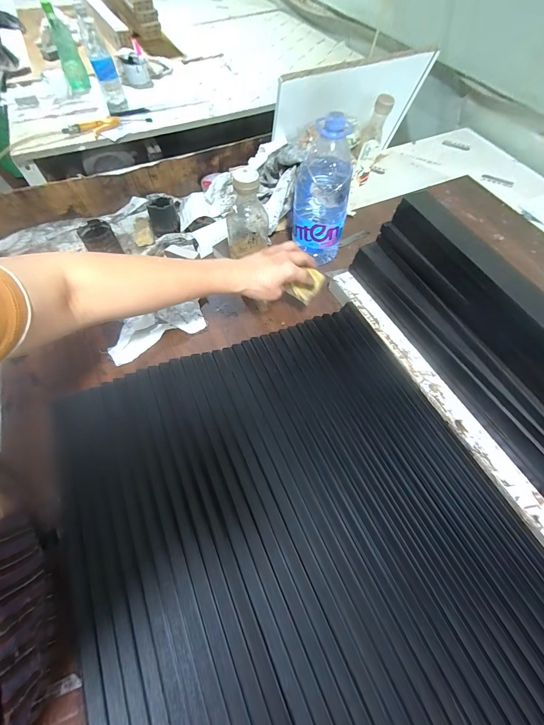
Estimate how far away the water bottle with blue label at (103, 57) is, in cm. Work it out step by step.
Edge pixels: (77, 0), (121, 112)
True span ~ 38.2 cm
Span in the image = sqrt((121 - 77)**2 + (112 - 0)**2) = 120 px
Focal length ~ 280 px
Distance from the camera = focal length * true span / span in the image = 280 * 38.2 / 120 = 89.1 cm
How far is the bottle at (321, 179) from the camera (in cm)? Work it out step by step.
Edge pixels: (337, 111), (316, 262)
True span ~ 28.6 cm
Span in the image = sqrt((337 - 316)**2 + (262 - 111)**2) = 152 px
Distance from the camera = focal length * true span / span in the image = 280 * 28.6 / 152 = 52.7 cm
